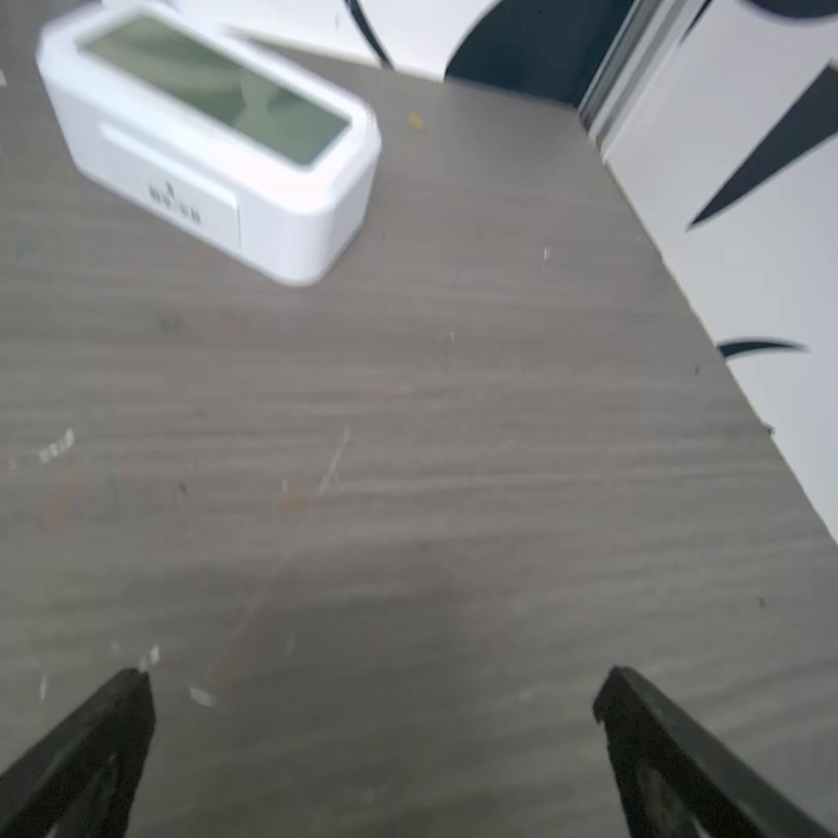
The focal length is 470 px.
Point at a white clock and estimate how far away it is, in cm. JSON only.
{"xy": [211, 138], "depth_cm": 18.6}
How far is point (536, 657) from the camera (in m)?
0.16
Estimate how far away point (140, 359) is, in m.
0.18
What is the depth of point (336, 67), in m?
0.34
